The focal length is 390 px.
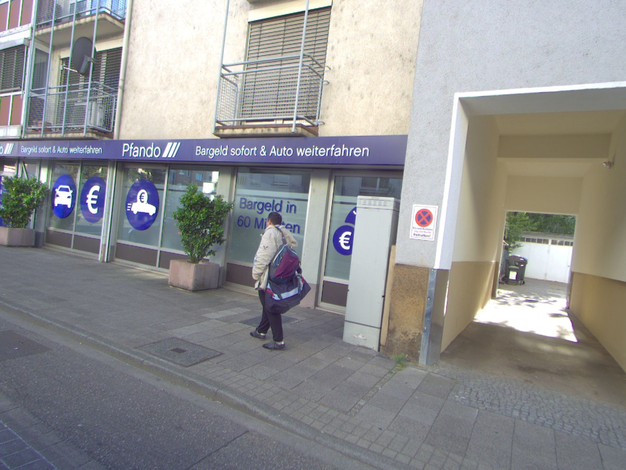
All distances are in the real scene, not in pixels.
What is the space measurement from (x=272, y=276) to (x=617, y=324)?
5754 mm

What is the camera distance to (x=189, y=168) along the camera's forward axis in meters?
9.61

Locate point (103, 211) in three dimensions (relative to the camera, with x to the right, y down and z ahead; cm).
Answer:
(-543, -59, 1014)

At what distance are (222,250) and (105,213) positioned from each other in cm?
387

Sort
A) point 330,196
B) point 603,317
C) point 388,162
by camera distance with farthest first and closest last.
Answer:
point 603,317 > point 330,196 > point 388,162

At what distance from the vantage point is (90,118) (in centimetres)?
969

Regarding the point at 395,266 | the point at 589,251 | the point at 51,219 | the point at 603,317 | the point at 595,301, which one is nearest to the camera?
the point at 395,266

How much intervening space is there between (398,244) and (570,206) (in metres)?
10.7

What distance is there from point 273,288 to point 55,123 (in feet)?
34.8

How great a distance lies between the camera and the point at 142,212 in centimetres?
940

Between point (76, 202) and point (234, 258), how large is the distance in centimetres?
557

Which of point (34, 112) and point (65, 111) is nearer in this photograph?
point (65, 111)

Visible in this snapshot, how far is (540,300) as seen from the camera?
1420 cm

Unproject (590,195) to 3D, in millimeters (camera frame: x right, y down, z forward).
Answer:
(7576, -1042, 10399)

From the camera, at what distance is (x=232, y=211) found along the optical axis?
26.1ft

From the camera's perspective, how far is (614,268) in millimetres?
6505

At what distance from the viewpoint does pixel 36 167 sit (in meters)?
11.8

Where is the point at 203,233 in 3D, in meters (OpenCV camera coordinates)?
(-2.15, -0.02, 7.67)

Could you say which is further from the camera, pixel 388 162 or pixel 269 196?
pixel 269 196

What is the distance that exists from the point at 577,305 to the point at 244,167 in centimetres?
1010

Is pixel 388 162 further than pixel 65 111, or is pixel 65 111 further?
pixel 65 111

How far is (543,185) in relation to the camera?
12884 millimetres

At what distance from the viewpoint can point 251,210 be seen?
7.83 m
